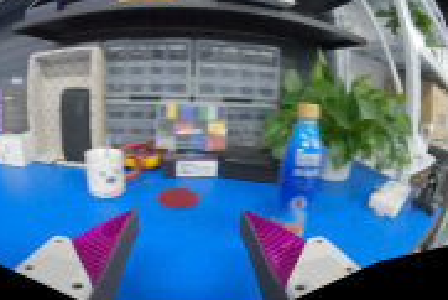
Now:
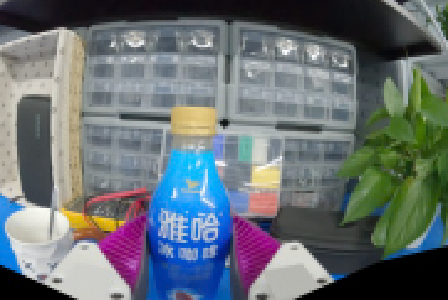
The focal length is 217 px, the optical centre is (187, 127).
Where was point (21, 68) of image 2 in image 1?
[50, 68]
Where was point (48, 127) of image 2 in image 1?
[88, 108]
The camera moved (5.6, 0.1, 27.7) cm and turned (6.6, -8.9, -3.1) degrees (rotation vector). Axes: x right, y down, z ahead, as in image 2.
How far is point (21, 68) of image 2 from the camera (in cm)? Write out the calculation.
In image 1: (50, 68)
Lens distortion: too large to triangulate
Estimated depth ≈ 39.8 cm
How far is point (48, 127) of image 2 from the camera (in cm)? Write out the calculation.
In image 1: (88, 108)
Lens distortion: too large to triangulate
Estimated depth ≈ 31.5 cm
